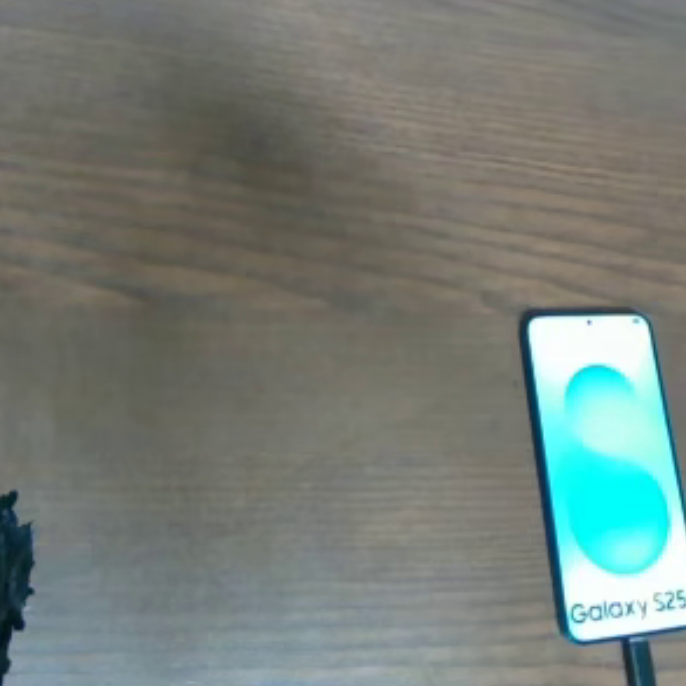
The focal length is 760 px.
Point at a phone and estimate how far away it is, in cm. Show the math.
Position in the image: (626, 586)
Edge pixels: (585, 310), (635, 634)
Size in pixels = √((635 − 585)² + (634 − 310)²) = 328 px
Real size ≈ 15.7 cm
Depth = focal length × real size ÷ size in pixels = 760 × 15.7 ÷ 328 = 36.4 cm
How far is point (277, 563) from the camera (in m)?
0.33
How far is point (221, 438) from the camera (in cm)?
33.5
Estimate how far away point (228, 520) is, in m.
0.33
